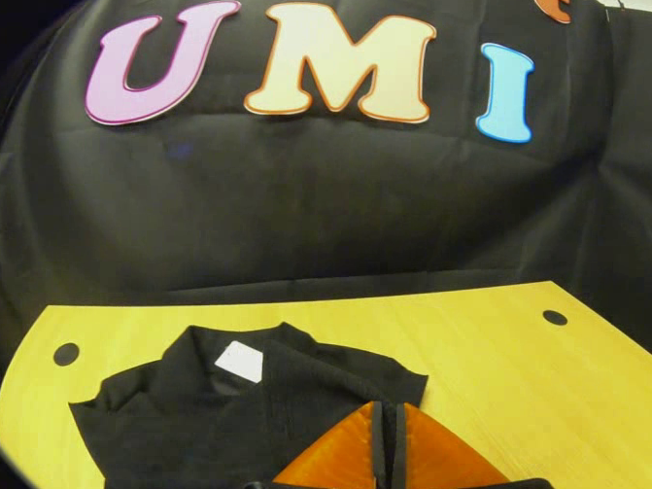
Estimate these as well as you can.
I want to know how far the yellow wooden table near (570,386) is from the white neck tag near (242,363). I need it in cm. Just the number.
45.1

distance from camera to the white neck tag near (242,363) (cm)? Just the number.
34.0

What's the camera's distance to the yellow wooden table near (570,386) (cm)? Just the number.
28.5

What depth does the camera see the point at (299,135) at (cm)? Just the number.
50.0

Say which is more distant from the camera: the point at (442,59) or the point at (610,204).
point at (610,204)

The point at (422,311) to the point at (279,169), how far (cm)? Just the number.
36.3

Estimate depth: the point at (591,160). I need it in cm. Just the number.
54.7

